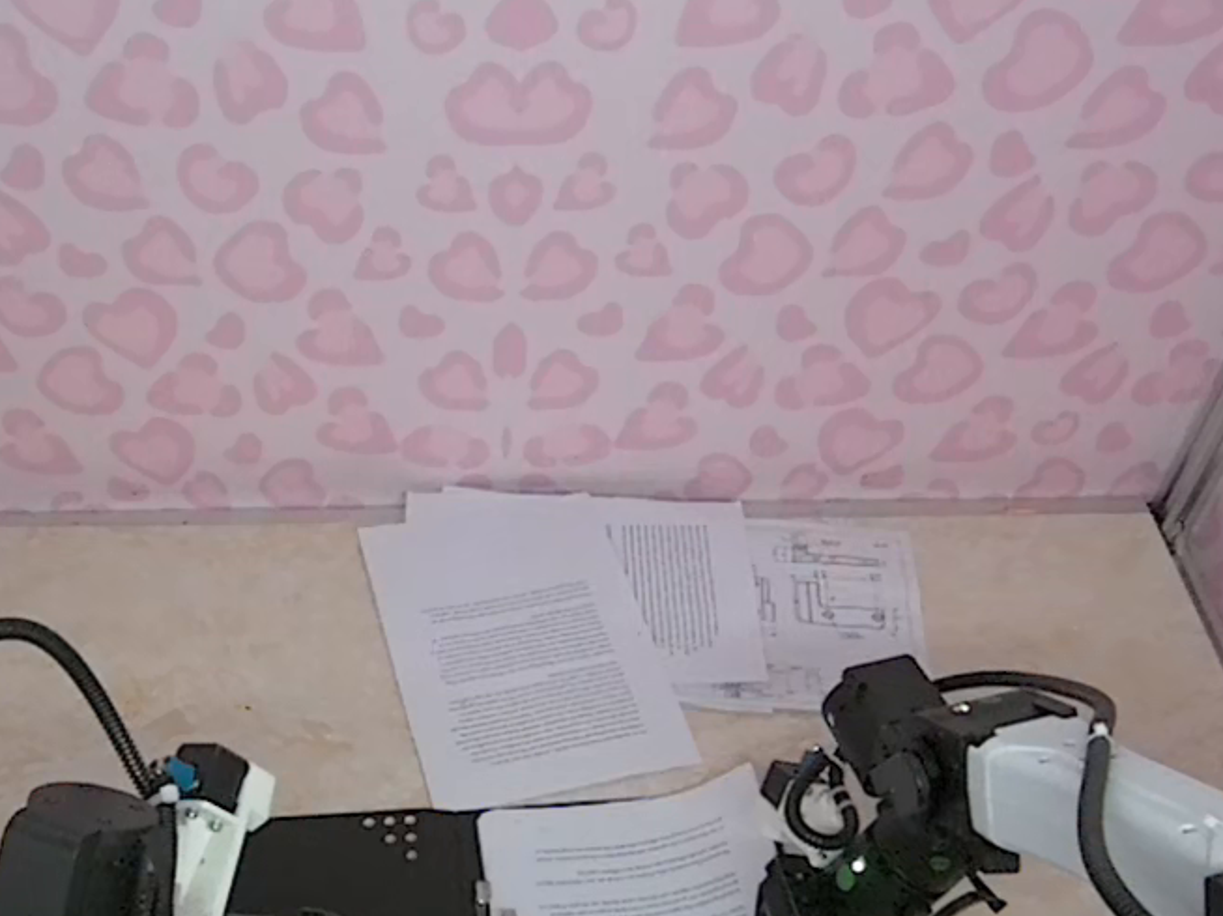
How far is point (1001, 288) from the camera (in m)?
1.096
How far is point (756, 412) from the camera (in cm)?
118.8
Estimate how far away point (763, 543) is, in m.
1.214
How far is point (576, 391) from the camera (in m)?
1.168
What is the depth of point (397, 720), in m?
1.096
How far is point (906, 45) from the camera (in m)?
0.955
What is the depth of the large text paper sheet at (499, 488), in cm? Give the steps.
Physical span ≈ 15.8 cm
Endpoints: (410, 488), (588, 488)
Span in pixels = 588 − 410 = 178 px
Focal length ≈ 1400 px
Depth = focal length × physical span ÷ span in pixels = 1400 × 15.8 ÷ 178 = 124.3 cm
